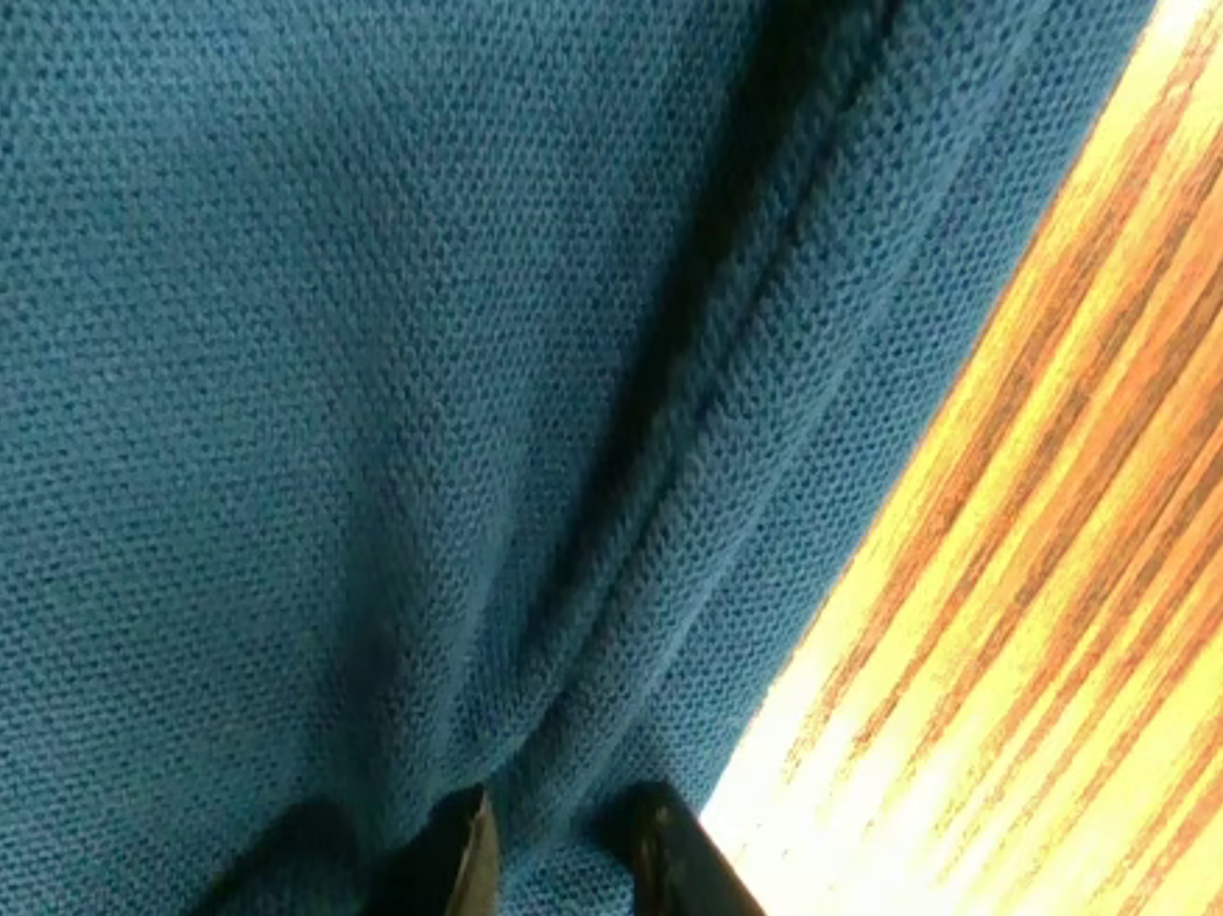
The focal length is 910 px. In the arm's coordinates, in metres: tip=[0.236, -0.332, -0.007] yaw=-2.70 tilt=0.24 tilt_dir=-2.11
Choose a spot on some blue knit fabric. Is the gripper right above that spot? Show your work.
Blue knit fabric: pixel (182, 420)
Spot straight below the gripper: (559, 814)
Offset right in the image ~ -0.034 m
Offset up in the image ~ 0.044 m
Image right, in the arm's axes = (cos(yaw), sin(yaw)) = (cos(-2.70), sin(-2.70)) = (-0.904, -0.427)
Image up, in the arm's axes = (-sin(yaw), cos(yaw)) = (0.427, -0.904)
Move = offset right * image right + offset up * image up = -0.034 * (-0.904, -0.427) + 0.044 * (0.427, -0.904) = (0.050, -0.025) m
Target = tip + move = (0.236, -0.332) + (0.050, -0.025) = (0.286, -0.357) m
Length of the move = sqrt(0.050**2 + (-0.025)**2) = 0.056 m
Lined up (within 0.02 m)? 0.056 >= 0.02, so no
